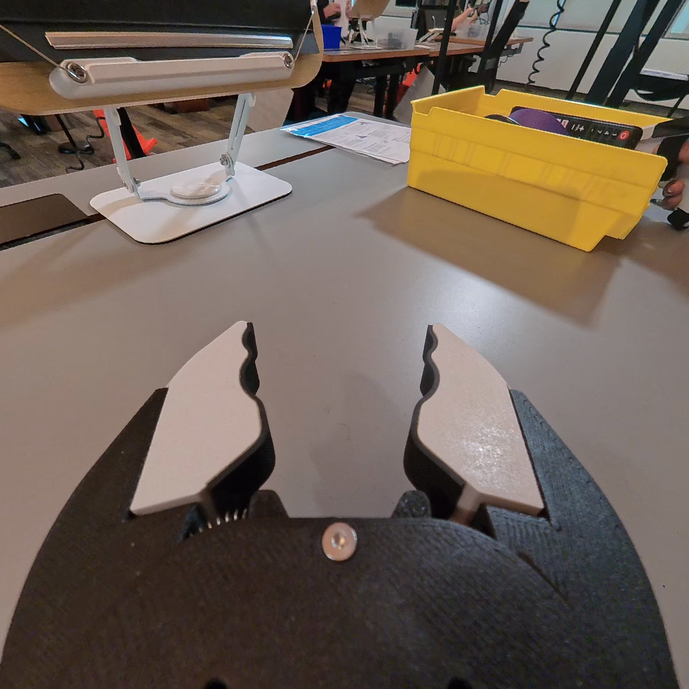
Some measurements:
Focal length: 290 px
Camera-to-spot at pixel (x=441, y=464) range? around 7cm
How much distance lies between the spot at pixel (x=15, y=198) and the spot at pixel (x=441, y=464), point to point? around 58cm
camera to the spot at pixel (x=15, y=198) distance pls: around 37cm
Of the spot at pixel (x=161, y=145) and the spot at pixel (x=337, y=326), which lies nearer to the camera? the spot at pixel (x=337, y=326)
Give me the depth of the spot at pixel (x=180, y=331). around 24cm
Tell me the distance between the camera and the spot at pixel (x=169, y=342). around 23cm
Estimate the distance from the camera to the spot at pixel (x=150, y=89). around 24cm
